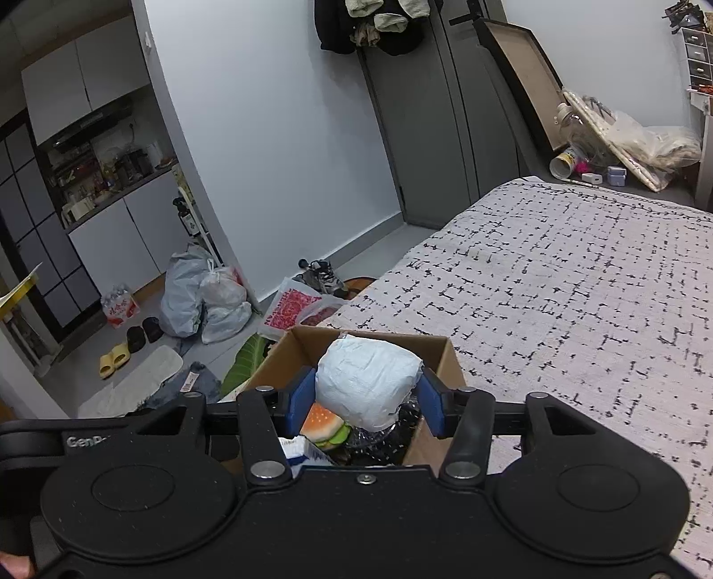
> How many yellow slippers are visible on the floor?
Two yellow slippers are visible on the floor.
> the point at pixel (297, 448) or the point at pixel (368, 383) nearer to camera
Weighing the point at pixel (297, 448) against the point at pixel (368, 383) for camera distance, the nearer is the point at pixel (368, 383).
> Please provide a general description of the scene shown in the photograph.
The photograph shows a cluttered living space, with a black gripper in the foreground holding a white, crumpled-looking item above an open cardboard box. A bed with a white and black patterned cover occupies the right side. Bags and footwear lie on the floor to the left, and a kitchen area is visible in the background.
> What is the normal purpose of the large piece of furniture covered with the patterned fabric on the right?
It appears to be a bed, which is normally used for sleeping or resting.
